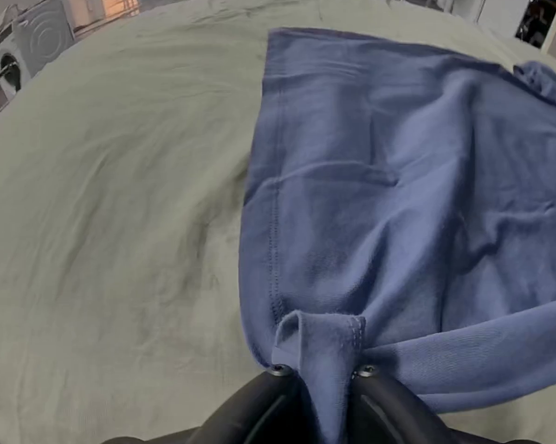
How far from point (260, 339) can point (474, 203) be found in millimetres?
158

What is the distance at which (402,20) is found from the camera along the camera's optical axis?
43.0 cm

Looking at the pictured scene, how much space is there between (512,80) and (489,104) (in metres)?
0.16

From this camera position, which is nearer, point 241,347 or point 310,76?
point 241,347

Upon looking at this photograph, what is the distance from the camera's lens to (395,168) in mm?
161

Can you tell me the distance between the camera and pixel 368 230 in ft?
0.44

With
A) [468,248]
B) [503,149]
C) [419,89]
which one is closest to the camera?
[468,248]

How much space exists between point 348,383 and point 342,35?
1.241 ft

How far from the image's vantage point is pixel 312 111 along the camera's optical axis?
19.2 centimetres

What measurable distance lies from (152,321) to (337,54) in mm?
314

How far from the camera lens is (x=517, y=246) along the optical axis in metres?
0.12

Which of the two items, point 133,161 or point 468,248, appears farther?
point 133,161

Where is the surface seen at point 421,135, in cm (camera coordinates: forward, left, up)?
(17.5, -10.6, 6.8)

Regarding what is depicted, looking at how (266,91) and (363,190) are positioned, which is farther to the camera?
(266,91)

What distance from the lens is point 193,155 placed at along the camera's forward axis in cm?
17.8

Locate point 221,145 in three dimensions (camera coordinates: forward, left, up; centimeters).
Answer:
(18.1, 4.1, 5.3)

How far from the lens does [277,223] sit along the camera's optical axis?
5.49 inches

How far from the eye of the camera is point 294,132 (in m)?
0.18

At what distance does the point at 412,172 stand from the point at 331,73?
0.483 ft

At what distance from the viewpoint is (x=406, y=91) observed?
0.22 metres

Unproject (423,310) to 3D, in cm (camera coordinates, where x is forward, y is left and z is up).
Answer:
(10.7, -6.7, -4.2)

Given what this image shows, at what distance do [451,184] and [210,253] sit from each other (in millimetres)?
150

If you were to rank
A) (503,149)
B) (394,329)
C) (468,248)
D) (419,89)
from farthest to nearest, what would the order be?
(419,89), (503,149), (468,248), (394,329)
